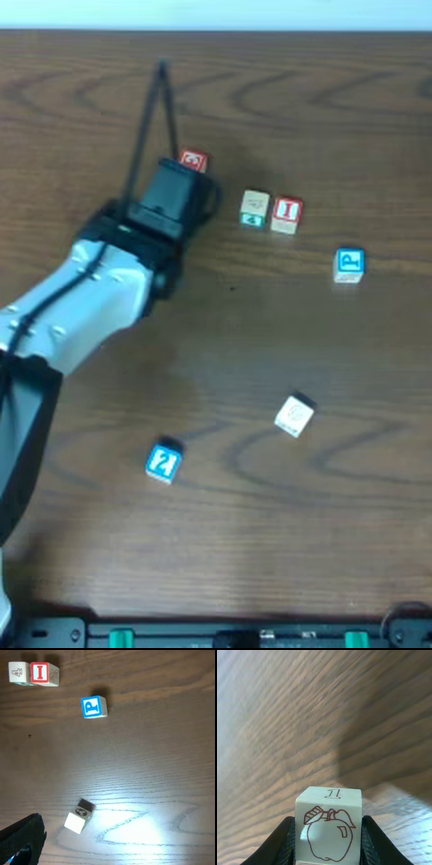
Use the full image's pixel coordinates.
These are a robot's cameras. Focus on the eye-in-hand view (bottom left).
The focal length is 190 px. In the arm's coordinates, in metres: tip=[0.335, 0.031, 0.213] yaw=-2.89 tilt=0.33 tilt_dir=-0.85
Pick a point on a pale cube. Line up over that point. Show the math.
Pale cube: pixel (79, 816)
Spot straight below the gripper: (157, 759)
Offset right in the picture: about -0.128 m
Offset up in the picture: about -0.097 m
Picture right, in the arm's axes = (cos(yaw), sin(yaw)) = (cos(-2.89), sin(-2.89)) = (-0.969, -0.249)
Picture up, in the arm's axes = (-sin(yaw), cos(yaw)) = (0.249, -0.969)
Move = offset right * picture right + offset up * picture up = -0.128 * (-0.969, -0.249) + (-0.097) * (0.249, -0.969) = (0.100, 0.126) m
Goal = tip + move = (0.335, 0.031) + (0.100, 0.126) = (0.435, 0.157) m
Length of the move = sqrt(0.100^2 + 0.126^2) = 0.161 m
Lined up already (within 0.02 m)? 0.161 >= 0.02, so no
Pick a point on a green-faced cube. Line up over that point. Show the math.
Green-faced cube: pixel (18, 672)
Spot straight below the gripper: (157, 759)
Offset right in the picture: about -0.215 m
Offset up in the picture: about 0.135 m
Picture right, in the arm's axes = (cos(yaw), sin(yaw)) = (cos(-2.89), sin(-2.89)) = (-0.969, -0.249)
Picture up, in the arm's axes = (-sin(yaw), cos(yaw)) = (0.249, -0.969)
Move = offset right * picture right + offset up * picture up = -0.215 * (-0.969, -0.249) + 0.135 * (0.249, -0.969) = (0.242, -0.077) m
Goal = tip + move = (0.335, 0.031) + (0.242, -0.077) = (0.577, -0.046) m
Length of the move = sqrt(0.242^2 + (-0.077)^2) = 0.254 m
Lined up already (within 0.02 m)? 0.254 >= 0.02, so no
